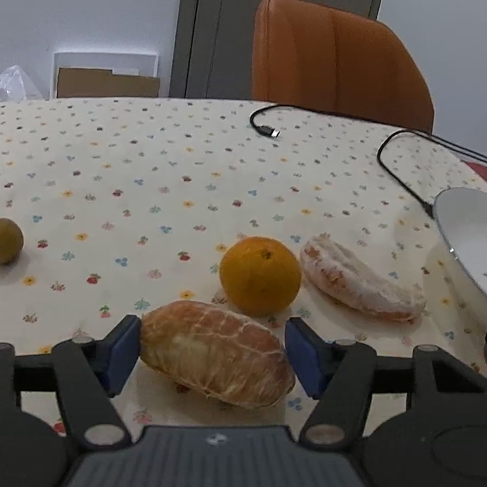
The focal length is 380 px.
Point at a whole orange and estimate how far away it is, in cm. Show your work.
Pixel: (260, 273)
Edge pixels: (243, 240), (278, 311)
Apparent span = sqrt((278 - 243)^2 + (311 - 240)^2) = 79 px
True span: about 4.1 cm
Depth = focal length * true span / apparent span = 380 * 4.1 / 79 = 19.7 cm
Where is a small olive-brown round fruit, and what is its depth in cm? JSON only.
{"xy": [1, 241], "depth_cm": 18.9}
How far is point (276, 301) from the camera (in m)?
0.187
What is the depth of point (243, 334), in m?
0.135
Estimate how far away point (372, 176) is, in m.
0.356
